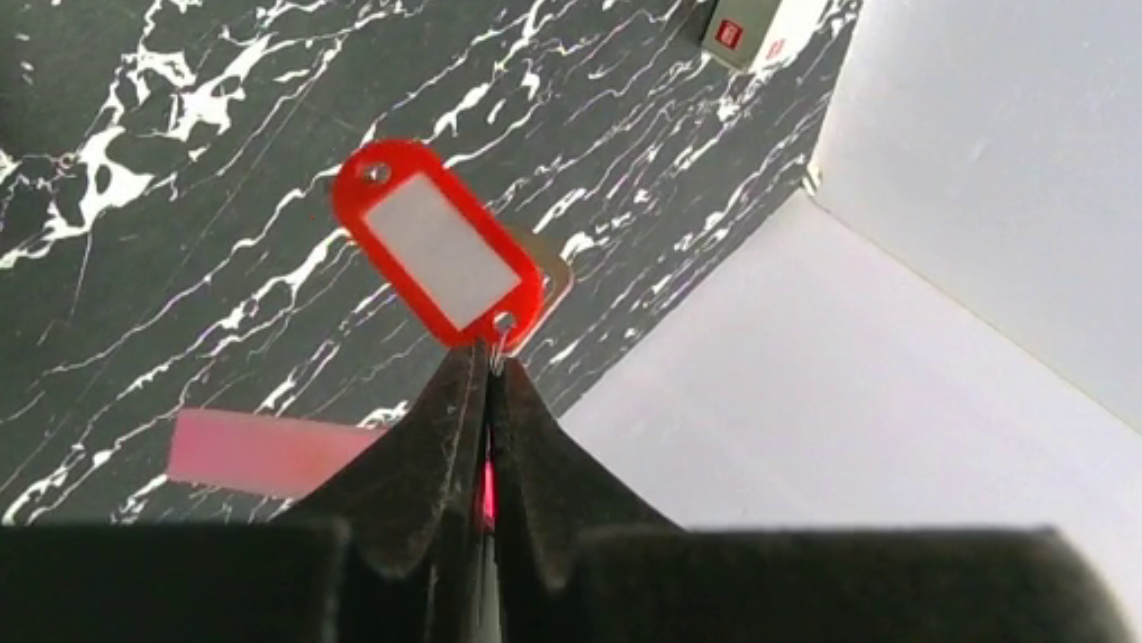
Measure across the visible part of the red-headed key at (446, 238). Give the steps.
Actual size ≈ 2.2 cm
Edge pixels: (396, 290), (481, 204)
Size in pixels = √((481 - 396)² + (290 - 204)²) = 121 px
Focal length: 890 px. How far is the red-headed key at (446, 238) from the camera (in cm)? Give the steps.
Depth = focal length · actual size / size in pixels = 890 · 2.2 / 121 = 16.2 cm
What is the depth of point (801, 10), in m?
0.44
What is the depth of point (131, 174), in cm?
24.9
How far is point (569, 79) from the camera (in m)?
0.39
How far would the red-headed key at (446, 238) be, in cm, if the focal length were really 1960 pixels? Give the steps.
Depth = focal length · actual size / size in pixels = 1960 · 2.2 / 121 = 35.6 cm
